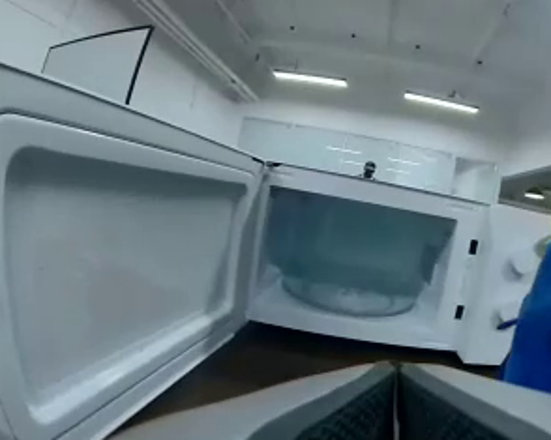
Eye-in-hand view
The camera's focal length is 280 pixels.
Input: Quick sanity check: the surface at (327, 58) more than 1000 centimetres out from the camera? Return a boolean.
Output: False
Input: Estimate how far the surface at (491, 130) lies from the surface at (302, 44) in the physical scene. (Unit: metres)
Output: 4.059 metres
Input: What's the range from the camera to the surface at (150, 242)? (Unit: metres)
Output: 0.263 metres
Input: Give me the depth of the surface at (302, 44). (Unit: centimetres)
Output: 480.2 centimetres
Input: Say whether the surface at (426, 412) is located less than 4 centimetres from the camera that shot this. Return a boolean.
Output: False
